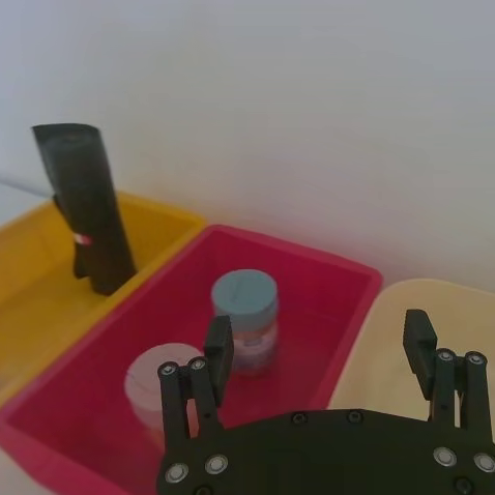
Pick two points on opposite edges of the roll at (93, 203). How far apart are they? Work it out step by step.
Physical size ≈ 4.7 cm
Edges: (61, 213), (116, 197)
Size in the image = √((116 − 61)² + (213 − 197)²) = 57 px
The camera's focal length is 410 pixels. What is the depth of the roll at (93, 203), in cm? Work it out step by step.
Depth = focal length × physical size / size in the image = 410 × 4.7 / 57 = 33.8 cm
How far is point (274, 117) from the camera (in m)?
0.359
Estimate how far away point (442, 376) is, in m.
0.143
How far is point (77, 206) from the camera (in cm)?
34.5
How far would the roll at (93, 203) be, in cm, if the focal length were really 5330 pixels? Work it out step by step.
Depth = focal length × physical size / size in the image = 5330 × 4.7 / 57 = 439.5 cm
